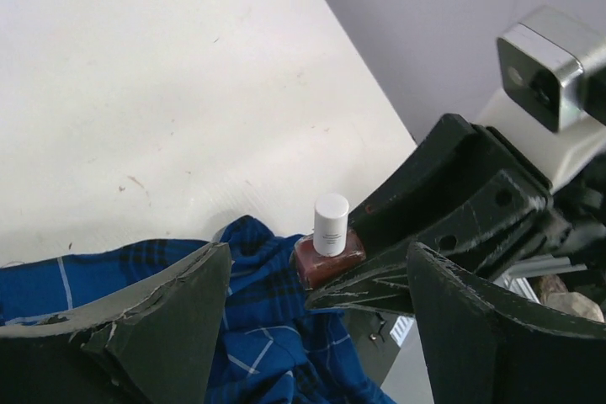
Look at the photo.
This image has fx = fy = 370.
Query: Work out the camera-relative left/right, up/down and forward/back move that takes the white cap at (332, 204) to the spot where the small polish bottle at (330, 252) is. Use millimeters.
Result: 1 millimetre to the left; 24 millimetres down; 17 millimetres forward
Query: is the white cap at (332, 204) more than 28 millimetres across
Return a boolean.
Result: false
